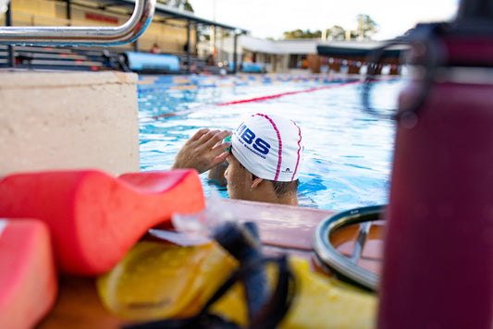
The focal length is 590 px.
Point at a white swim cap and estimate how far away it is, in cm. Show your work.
Pixel: (268, 147)
Edges: (238, 127), (299, 168)
Span in the image = sqrt((299 - 238)^2 + (168 - 127)^2) = 73 px
Physical span: about 20.4 cm
Distance = focal length * physical span / span in the image = 590 * 20.4 / 73 = 164.9 cm
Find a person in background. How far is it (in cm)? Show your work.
Pixel: (250, 158)
Edges: (178, 151), (300, 164)
Span in the image = sqrt((300 - 178)^2 + (164 - 151)^2) = 123 px
Physical span: about 33.8 cm
Distance = focal length * physical span / span in the image = 590 * 33.8 / 123 = 162.1 cm
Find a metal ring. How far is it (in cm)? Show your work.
Pixel: (338, 258)
Edges: (342, 212), (349, 282)
Span in the image = sqrt((349 - 342)^2 + (282 - 212)^2) = 70 px
Physical span: about 13.2 cm
Distance = focal length * physical span / span in the image = 590 * 13.2 / 70 = 111.3 cm
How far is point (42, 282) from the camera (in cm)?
104.6
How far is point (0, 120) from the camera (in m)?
1.114
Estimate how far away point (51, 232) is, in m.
1.063
